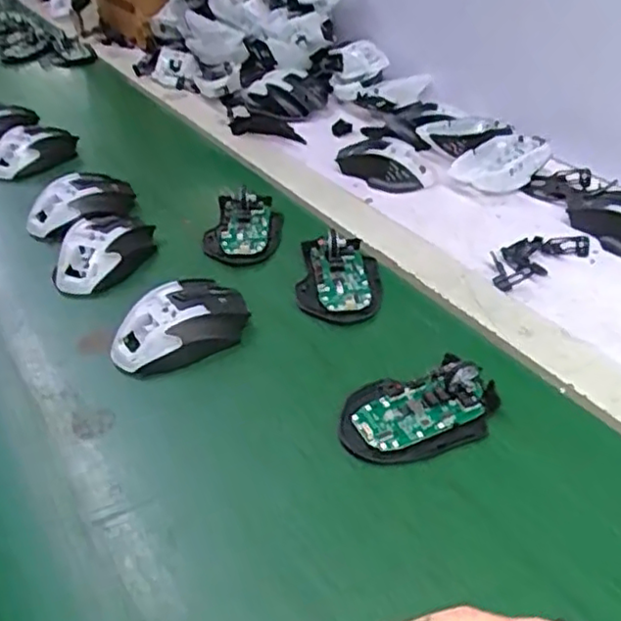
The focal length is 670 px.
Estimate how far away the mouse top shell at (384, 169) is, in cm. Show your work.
Edge pixels: (338, 151), (433, 183)
Real span ≈ 11.2 cm
Apparent span = √((433 - 338)² + (183 - 151)²) = 100 px
Depth = focal length · real span / apparent span = 670 · 11.2 / 100 = 75.0 cm
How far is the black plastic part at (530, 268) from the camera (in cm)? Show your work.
Edge pixels: (492, 279), (589, 239)
Real span ≈ 9.7 cm
Apparent span = √((589 - 492)² + (279 - 239)²) = 105 px
Depth = focal length · real span / apparent span = 670 · 9.7 / 105 = 61.9 cm
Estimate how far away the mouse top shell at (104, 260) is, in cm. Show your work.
Edge pixels: (58, 252), (155, 251)
Real span ≈ 9.2 cm
Apparent span = √((155 - 58)² + (252 - 251)²) = 97 px
Depth = focal length · real span / apparent span = 670 · 9.2 / 97 = 63.5 cm
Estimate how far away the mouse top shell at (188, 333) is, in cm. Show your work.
Edge pixels: (110, 355), (243, 298)
Real span ≈ 11.9 cm
Apparent span = √((243 - 110)² + (355 - 298)²) = 145 px
Depth = focal length · real span / apparent span = 670 · 11.9 / 145 = 55.0 cm
